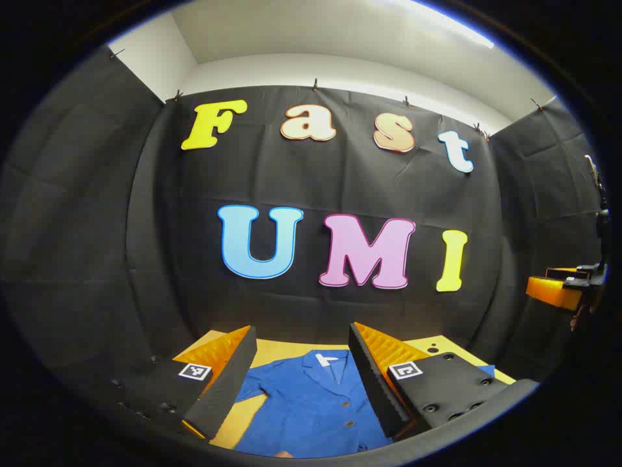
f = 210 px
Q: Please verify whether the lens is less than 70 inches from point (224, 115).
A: yes
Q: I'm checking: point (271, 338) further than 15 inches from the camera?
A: yes
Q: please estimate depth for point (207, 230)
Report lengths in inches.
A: 30.4
